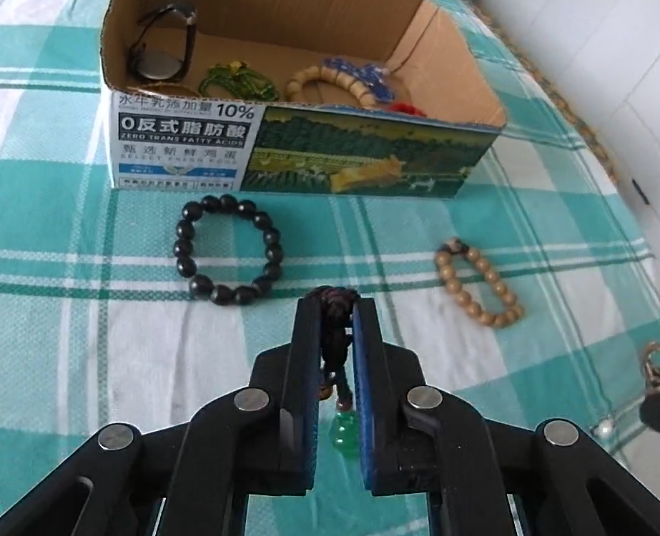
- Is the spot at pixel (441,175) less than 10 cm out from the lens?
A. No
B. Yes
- A
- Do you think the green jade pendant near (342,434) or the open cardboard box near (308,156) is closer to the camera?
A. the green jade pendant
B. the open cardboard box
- A
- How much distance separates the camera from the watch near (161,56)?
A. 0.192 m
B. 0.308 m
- B
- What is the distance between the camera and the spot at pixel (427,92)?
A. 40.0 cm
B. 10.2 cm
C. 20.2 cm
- A
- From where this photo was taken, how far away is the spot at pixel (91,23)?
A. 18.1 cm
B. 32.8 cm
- B
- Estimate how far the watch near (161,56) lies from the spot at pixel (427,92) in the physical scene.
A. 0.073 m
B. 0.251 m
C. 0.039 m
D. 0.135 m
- B
